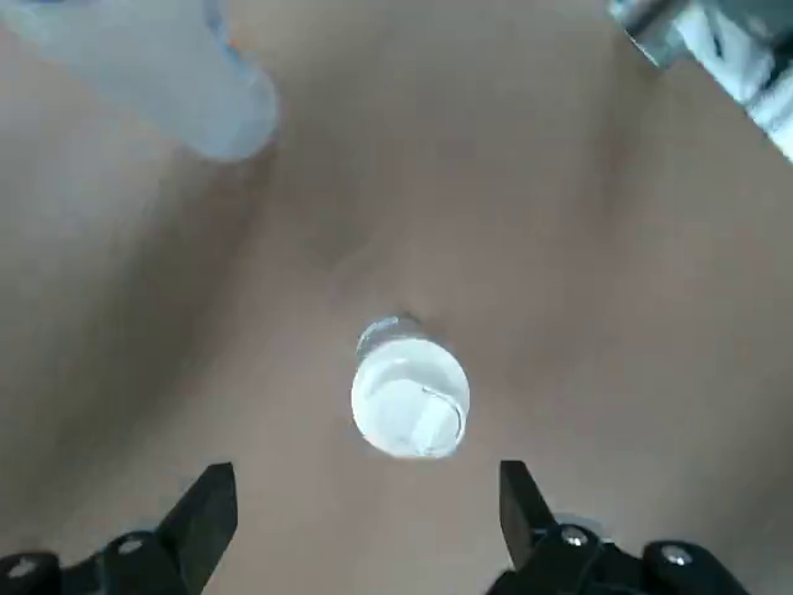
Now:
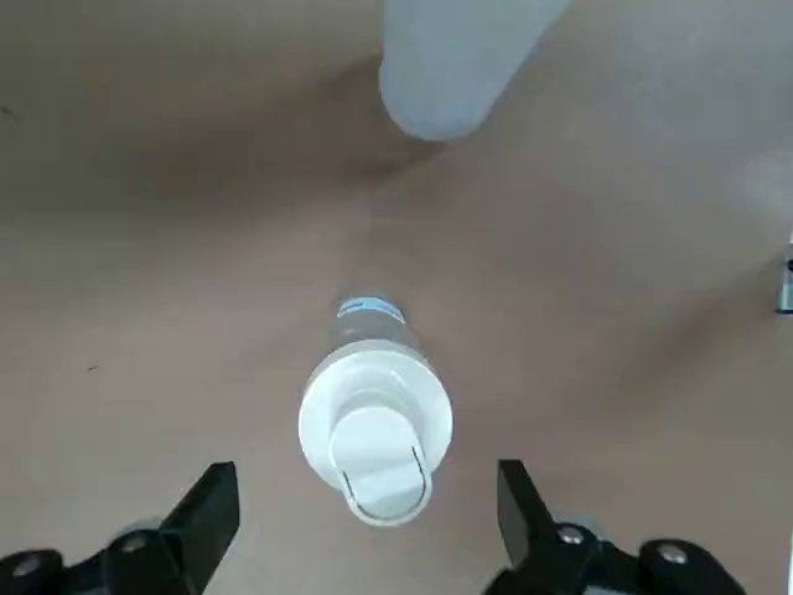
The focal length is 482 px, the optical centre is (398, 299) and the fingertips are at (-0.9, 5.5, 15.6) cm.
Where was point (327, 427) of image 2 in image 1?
[368, 410]
